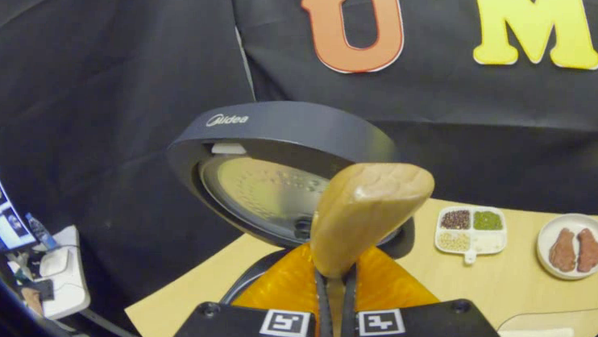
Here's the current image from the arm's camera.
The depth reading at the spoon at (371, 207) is 79 millimeters.
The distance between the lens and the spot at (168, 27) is 697 millimeters.
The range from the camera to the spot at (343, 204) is 82 millimeters.
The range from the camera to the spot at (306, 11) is 664 millimeters.
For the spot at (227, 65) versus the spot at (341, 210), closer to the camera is the spot at (341, 210).
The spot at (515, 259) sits 354 millimeters from the camera.
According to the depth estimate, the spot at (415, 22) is 513 millimeters from the camera.
